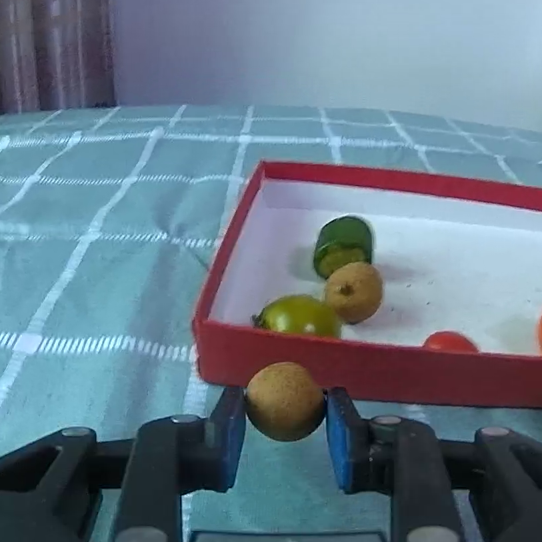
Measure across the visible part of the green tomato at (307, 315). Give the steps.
Real span: about 3.3 cm
Endpoints: (260, 311), (339, 318)
Apparent span = sqrt((339 - 260)^2 + (318 - 311)^2) = 79 px
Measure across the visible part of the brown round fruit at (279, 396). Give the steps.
Real span: about 2.4 cm
Endpoints: (259, 370), (309, 435)
Apparent span = sqrt((309 - 259)^2 + (435 - 370)^2) = 82 px
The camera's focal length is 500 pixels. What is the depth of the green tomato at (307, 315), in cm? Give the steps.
Distance = focal length * real span / apparent span = 500 * 3.3 / 79 = 20.9 cm
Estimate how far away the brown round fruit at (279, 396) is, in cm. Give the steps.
Distance = focal length * real span / apparent span = 500 * 2.4 / 82 = 14.6 cm
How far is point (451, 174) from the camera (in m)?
0.45
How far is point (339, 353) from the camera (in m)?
0.19
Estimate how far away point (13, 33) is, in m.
0.80
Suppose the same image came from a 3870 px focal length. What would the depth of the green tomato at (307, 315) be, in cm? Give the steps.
Distance = focal length * real span / apparent span = 3870 * 3.3 / 79 = 161.7 cm
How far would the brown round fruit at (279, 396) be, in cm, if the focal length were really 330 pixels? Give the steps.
Distance = focal length * real span / apparent span = 330 * 2.4 / 82 = 9.7 cm
